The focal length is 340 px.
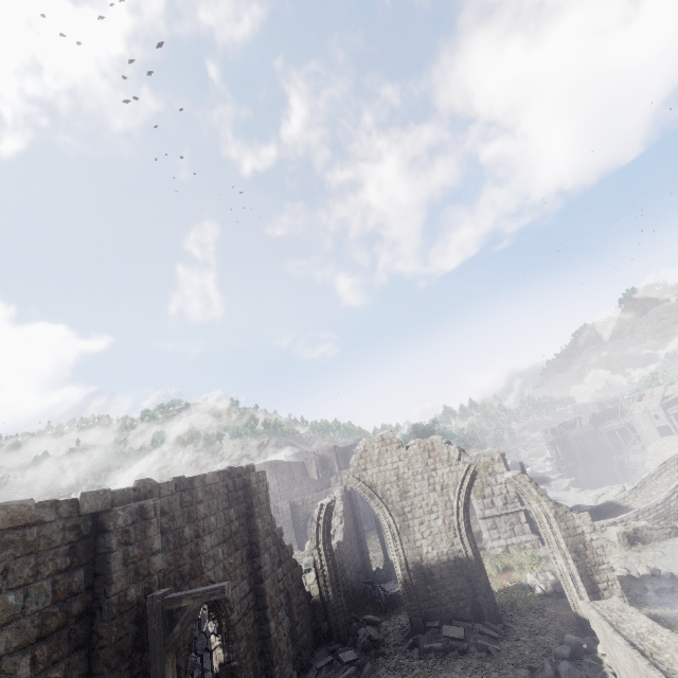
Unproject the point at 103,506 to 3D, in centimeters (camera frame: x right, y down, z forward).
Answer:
(-465, 331, 669)

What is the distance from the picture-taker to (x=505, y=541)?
21641 mm

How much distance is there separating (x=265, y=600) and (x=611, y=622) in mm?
9169

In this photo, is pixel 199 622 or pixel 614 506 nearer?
pixel 199 622

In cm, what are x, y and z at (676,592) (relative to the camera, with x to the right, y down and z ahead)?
(1453, 1093, 1460)

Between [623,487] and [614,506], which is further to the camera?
[623,487]

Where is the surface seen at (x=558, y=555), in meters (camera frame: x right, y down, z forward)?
(8.15, 8.03, 12.56)

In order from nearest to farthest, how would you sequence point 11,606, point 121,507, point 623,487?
1. point 11,606
2. point 121,507
3. point 623,487

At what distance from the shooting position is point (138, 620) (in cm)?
646

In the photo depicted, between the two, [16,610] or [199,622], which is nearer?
[16,610]

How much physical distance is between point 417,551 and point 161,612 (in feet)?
35.2

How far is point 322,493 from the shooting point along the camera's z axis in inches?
1425

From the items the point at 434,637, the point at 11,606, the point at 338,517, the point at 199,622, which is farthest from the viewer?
the point at 338,517

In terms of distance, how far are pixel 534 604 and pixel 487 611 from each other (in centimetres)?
273

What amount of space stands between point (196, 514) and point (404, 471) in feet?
28.7

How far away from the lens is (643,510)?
21.6 m

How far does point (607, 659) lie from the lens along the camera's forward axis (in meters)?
9.20

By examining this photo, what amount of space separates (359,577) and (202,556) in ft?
51.3

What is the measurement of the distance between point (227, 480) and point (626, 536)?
23.4 metres

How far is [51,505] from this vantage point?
5.92 m

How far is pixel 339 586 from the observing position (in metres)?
14.3

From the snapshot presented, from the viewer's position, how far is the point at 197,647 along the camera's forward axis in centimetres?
1531

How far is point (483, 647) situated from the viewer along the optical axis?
11.2m
